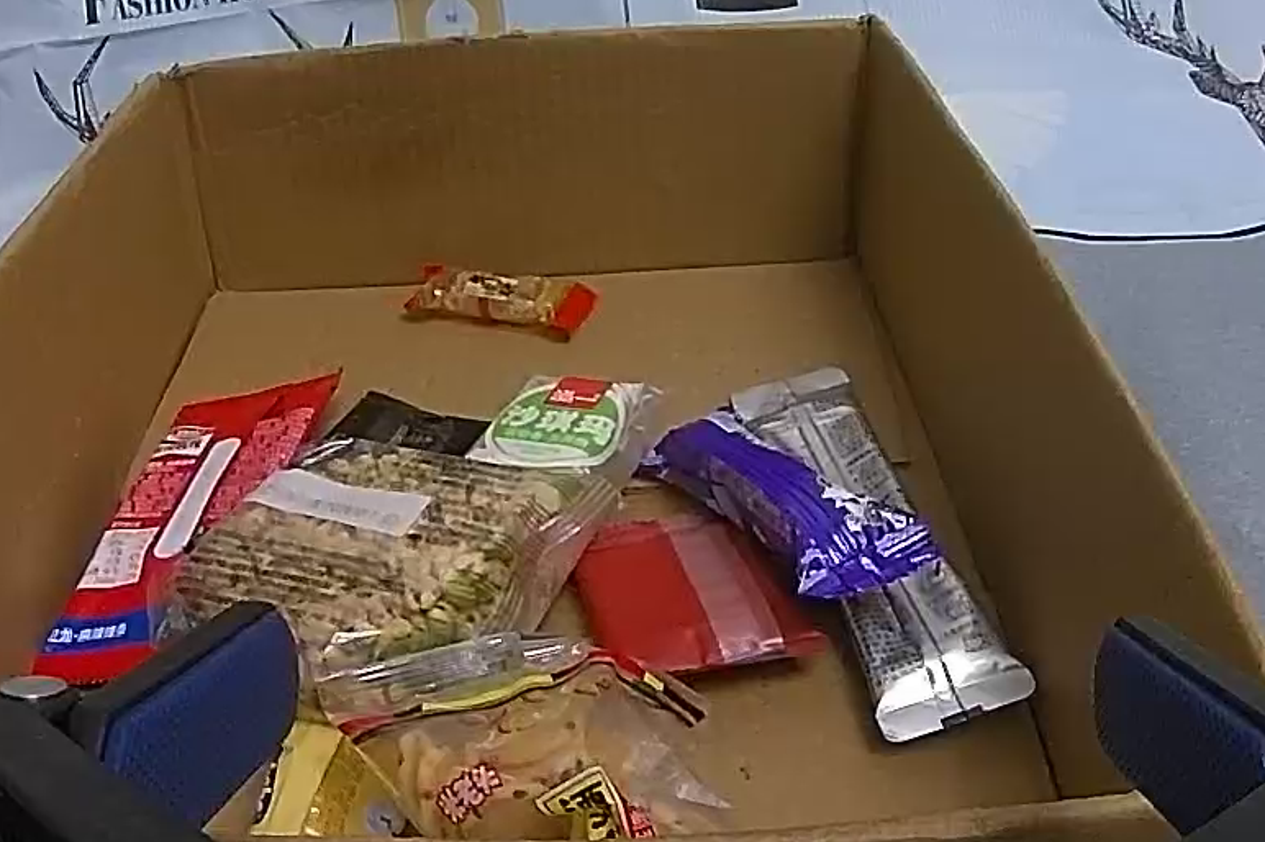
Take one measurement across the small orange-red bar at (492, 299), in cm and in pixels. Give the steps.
Real size ≈ 6.9 cm
Endpoints: (416, 288), (591, 315)
Size in pixels = √((591 − 416)² + (315 − 288)²) = 177 px
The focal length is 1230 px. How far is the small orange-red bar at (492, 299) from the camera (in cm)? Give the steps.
Distance from the camera = focal length × real size ÷ size in pixels = 1230 × 6.9 ÷ 177 = 47.9 cm
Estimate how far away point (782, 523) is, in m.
0.315
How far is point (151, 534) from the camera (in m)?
0.335
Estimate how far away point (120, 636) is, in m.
0.303
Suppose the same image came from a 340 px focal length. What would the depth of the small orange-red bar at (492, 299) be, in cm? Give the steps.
Distance from the camera = focal length × real size ÷ size in pixels = 340 × 6.9 ÷ 177 = 13.3 cm
